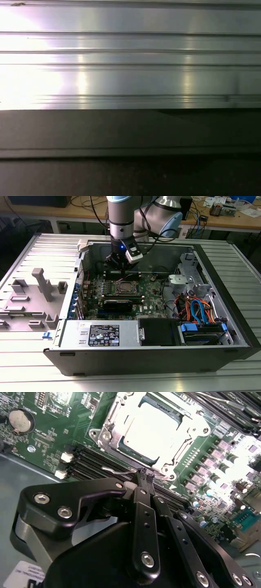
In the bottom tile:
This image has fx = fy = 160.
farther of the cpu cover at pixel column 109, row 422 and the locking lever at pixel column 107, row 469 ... the locking lever
